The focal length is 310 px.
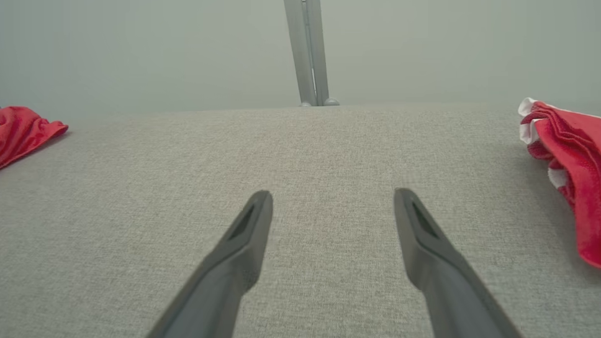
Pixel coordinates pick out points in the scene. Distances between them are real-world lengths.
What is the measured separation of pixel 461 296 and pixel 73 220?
32.4cm

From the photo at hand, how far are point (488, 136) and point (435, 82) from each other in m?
0.42

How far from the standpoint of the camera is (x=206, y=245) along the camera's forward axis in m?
0.23

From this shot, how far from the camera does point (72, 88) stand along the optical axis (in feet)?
2.92

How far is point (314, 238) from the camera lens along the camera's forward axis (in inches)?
8.72

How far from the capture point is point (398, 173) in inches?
10.53

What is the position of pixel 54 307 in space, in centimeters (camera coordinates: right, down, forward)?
(-16.8, 9.5, 21.3)

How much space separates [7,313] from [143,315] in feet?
0.36

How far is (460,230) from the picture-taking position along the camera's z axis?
0.21 metres

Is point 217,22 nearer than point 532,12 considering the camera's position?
No

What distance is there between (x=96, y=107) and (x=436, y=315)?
3.492 feet

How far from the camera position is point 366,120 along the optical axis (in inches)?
14.50

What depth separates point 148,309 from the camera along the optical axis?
19.9 cm

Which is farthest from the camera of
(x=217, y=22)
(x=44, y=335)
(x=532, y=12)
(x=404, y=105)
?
(x=217, y=22)

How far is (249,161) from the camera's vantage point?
316mm

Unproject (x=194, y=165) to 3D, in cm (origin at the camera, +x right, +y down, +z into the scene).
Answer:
(-11.0, -0.3, 32.6)

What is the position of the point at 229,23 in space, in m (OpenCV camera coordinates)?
(-0.157, -0.324, 0.697)

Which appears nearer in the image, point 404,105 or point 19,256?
point 19,256

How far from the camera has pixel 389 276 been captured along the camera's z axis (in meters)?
0.19

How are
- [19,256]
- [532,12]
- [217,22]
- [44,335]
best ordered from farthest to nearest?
[217,22]
[532,12]
[19,256]
[44,335]

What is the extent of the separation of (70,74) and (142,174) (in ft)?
2.49

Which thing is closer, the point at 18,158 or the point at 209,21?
the point at 18,158
